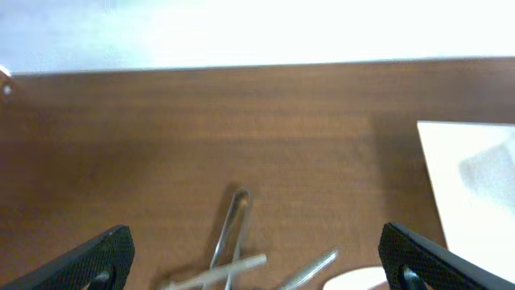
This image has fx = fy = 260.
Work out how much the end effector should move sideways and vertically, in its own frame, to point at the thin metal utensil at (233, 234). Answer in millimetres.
30 millimetres to the left, then 164 millimetres down
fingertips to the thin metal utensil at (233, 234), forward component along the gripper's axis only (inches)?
Approx. 6.6 inches
